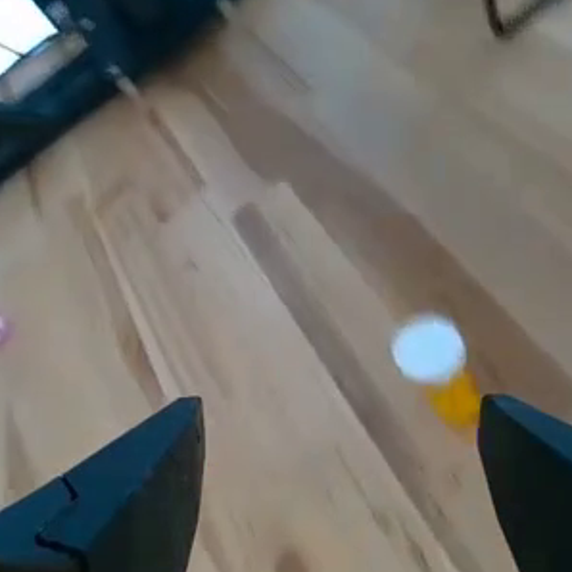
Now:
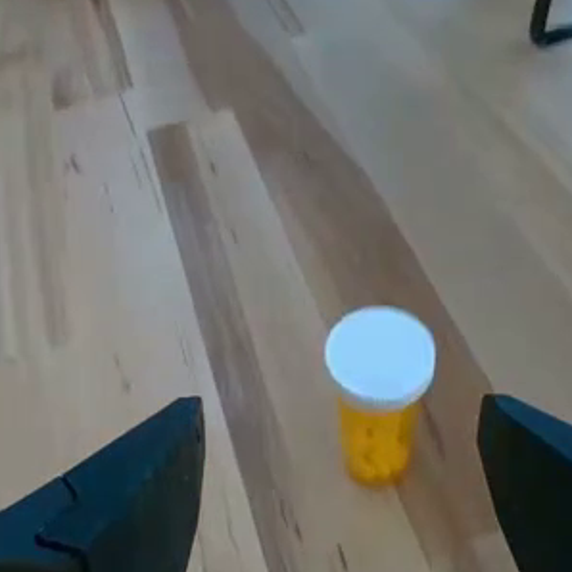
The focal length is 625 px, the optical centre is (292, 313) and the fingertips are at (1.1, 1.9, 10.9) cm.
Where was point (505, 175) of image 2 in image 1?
[501, 164]
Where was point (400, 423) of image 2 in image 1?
[467, 382]
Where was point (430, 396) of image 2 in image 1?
[484, 354]
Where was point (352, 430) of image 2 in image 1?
[433, 399]
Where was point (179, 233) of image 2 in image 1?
[281, 293]
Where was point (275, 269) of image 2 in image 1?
[355, 297]
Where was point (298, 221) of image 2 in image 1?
[360, 254]
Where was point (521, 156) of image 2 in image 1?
[509, 143]
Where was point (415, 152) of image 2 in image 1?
[428, 167]
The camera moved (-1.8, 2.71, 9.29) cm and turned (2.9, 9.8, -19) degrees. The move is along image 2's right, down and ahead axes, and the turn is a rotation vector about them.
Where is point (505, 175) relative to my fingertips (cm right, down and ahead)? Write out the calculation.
In image 1: (501, 164)
Lens distortion: small
With the camera's turn undone = (501, 164) rotated by (-2.9, -9.8, 19) degrees = (418, 257)
Shift in x = 418 - 505 = -87 px
Pixels from centre = 418 - 292 = 126 px
Depth = (focal length * move right - pixels from centre * move ahead) / shift = (625 * (-1.8) - 126 * 9.29) / (-87) = (-1125 - 1170.54) / (-87) = -2295.54 / (-87) = 26.4 cm
Right of the camera = (x - centre x) * depth / focal length = (505 - 292) * 26.4 / 625 = 9.0 cm
Down from the camera = (y - centre y) * depth / focal length = (175 - 313) * 26.4 / 625 = -5.8 cm
From the fingertips = (right, down, depth) - fingertips = (9.0, -5.8, 26.4) - (1.1, 1.9, 10.9) = (7.9, -7.7, 15.5) cm
Would the fingertips close on that exact spot? no
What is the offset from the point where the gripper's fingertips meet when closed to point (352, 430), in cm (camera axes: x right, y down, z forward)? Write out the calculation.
In image 1: (433, 399)
Lens distortion: small
With the camera's turn undone = (433, 399) rotated by (-2.9, -9.8, 19) degrees = (286, 453)
Shift in x = 286 - 352 = -66 px
Pixels from centre = 286 - 292 = -6 px
Depth = (focal length * move right - pixels from centre * move ahead) / shift = (625 * (-1.8) - (-6) * 9.29) / (-66) = (-1125 - (-55.74)) / (-66) = -1069.26 / (-66) = 16.2 cm
Right of the camera = (x - centre x) * depth / focal length = (352 - 292) * 16.2 / 625 = 1.6 cm
Down from the camera = (y - centre y) * depth / focal length = (430 - 313) * 16.2 / 625 = 3.0 cm
From the fingertips = (right, down, depth) - fingertips = (1.6, 3.0, 16.2) - (1.1, 1.9, 10.9) = (0.5, 1.1, 5.3) cm
Would the fingertips close on that exact spot? no
